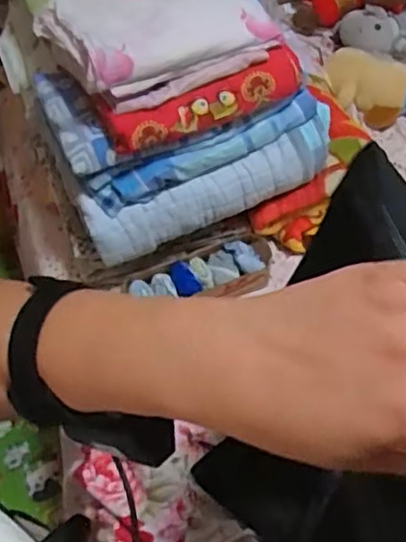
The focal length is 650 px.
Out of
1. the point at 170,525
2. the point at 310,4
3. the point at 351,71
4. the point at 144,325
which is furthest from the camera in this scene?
the point at 310,4

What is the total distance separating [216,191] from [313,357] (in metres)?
0.895

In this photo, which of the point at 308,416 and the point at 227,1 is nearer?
the point at 308,416

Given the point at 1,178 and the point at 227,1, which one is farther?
the point at 1,178

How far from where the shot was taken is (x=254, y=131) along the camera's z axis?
1.125 metres

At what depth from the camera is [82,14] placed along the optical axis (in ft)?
3.556

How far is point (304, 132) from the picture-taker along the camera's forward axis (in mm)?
1167

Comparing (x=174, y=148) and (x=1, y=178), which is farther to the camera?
(x=1, y=178)

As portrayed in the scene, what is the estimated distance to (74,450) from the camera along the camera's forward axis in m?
1.111

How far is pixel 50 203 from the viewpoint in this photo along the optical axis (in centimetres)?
132.8

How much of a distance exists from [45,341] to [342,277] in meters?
0.149

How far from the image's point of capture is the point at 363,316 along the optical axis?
273 millimetres

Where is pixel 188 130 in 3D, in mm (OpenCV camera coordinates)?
(-24, -227, 1036)

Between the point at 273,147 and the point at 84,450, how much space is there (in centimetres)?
60.0

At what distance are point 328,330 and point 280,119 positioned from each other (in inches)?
36.05

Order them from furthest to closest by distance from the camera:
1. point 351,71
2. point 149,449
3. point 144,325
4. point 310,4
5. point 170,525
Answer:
point 310,4 → point 351,71 → point 170,525 → point 149,449 → point 144,325

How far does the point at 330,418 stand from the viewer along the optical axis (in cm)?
27.1

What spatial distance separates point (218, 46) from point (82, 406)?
32.11 inches

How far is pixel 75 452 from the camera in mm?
1109

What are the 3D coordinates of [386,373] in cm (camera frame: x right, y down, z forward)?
(7.2, 3.9, 26.2)

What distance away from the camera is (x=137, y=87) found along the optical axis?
0.985m

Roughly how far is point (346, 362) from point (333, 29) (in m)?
1.643

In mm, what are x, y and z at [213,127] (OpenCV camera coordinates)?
(17, -243, 1086)
